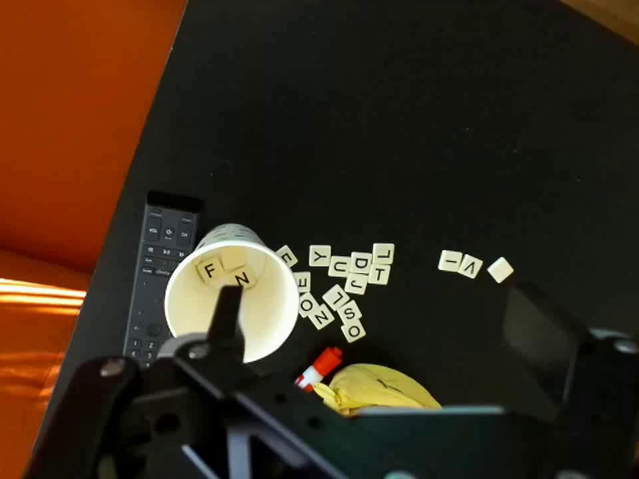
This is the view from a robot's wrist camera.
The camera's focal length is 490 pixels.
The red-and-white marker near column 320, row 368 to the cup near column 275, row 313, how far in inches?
About 5.0 inches.
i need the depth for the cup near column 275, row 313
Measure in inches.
About 13.9 inches.
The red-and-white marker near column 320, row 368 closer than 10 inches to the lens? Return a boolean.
False
